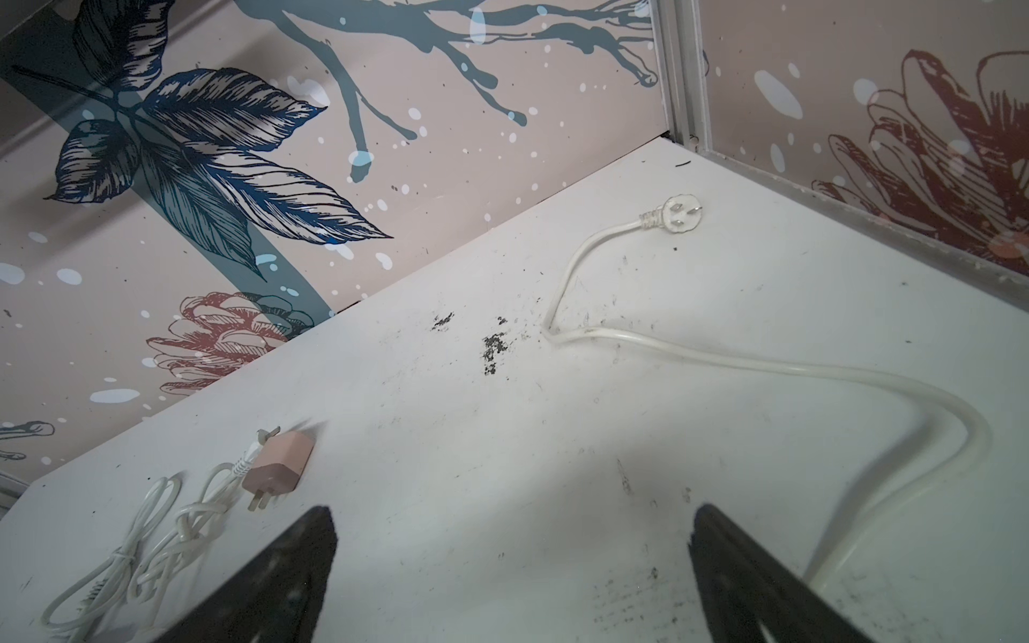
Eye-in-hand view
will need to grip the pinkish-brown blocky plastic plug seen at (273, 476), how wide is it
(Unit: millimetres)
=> around 44 mm
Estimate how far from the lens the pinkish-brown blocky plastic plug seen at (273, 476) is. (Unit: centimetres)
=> around 30.9 cm
